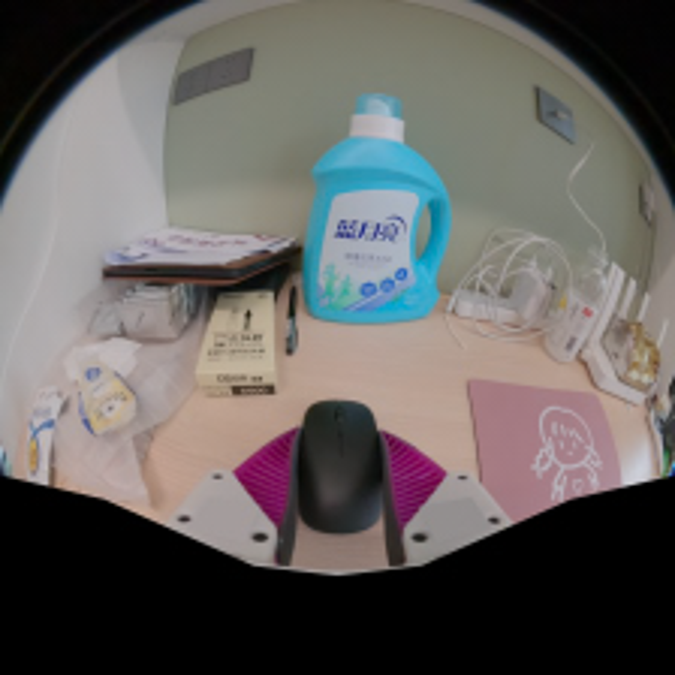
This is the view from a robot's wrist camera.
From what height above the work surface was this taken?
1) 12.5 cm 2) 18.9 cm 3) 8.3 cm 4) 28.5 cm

2

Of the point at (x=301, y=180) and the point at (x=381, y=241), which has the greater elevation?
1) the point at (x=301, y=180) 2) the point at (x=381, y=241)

1

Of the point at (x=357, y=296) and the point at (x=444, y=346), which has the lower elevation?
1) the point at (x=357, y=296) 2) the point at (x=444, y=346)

2

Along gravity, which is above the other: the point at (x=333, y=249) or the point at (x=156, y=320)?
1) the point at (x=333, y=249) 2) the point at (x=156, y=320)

1

